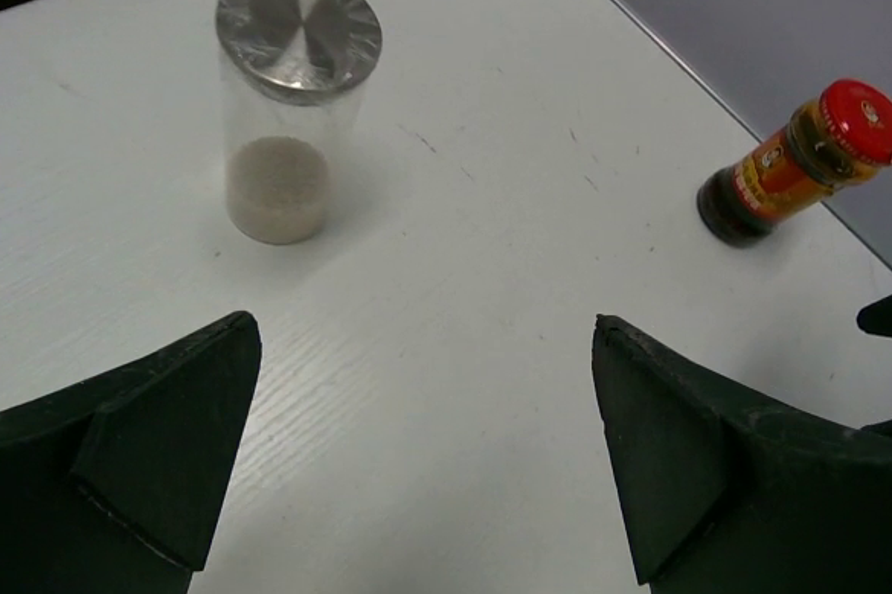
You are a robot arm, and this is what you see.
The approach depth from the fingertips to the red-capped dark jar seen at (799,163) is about 22.8 centimetres.
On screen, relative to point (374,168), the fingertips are lower.
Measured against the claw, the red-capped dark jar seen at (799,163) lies right.
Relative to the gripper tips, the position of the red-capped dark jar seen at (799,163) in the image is higher.
